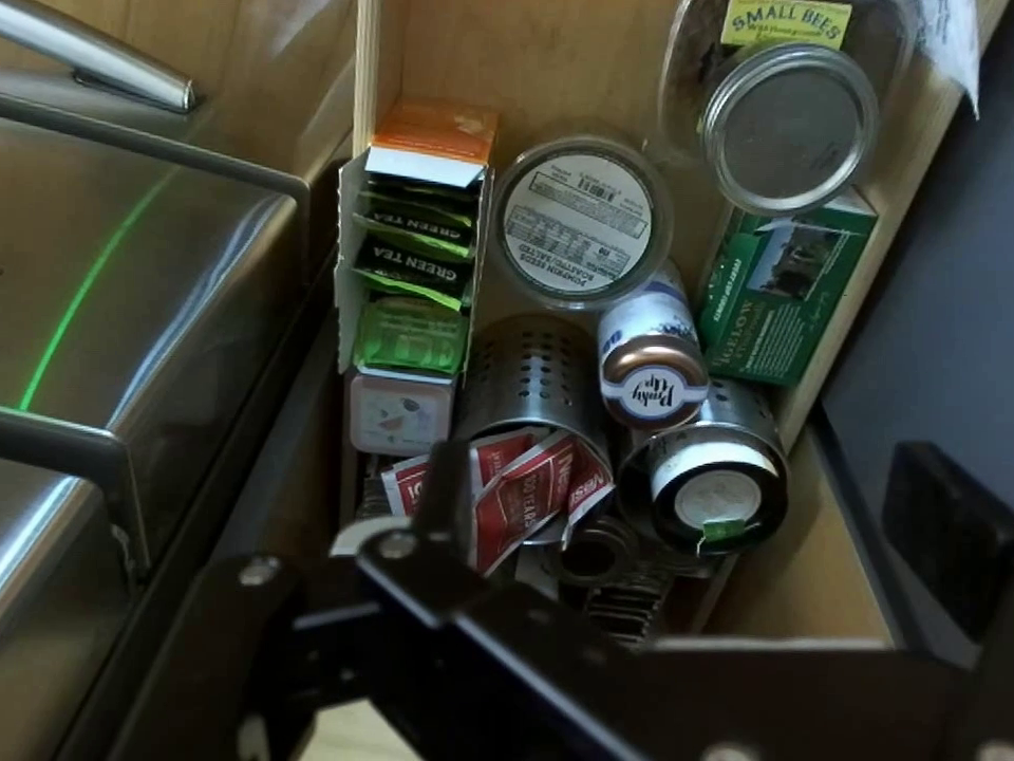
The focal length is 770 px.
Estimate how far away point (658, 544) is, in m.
0.588
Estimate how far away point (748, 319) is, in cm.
49.9
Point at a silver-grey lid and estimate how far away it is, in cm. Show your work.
Location: (792, 109)
Opposite edges: (761, 52), (822, 204)
Size in pixels = √((822 - 761)² + (204 - 52)²) = 164 px
Physical size ≈ 8.7 cm
Depth = focal length · physical size / size in pixels = 770 · 8.7 / 164 = 40.8 cm
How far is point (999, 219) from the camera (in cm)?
40.3
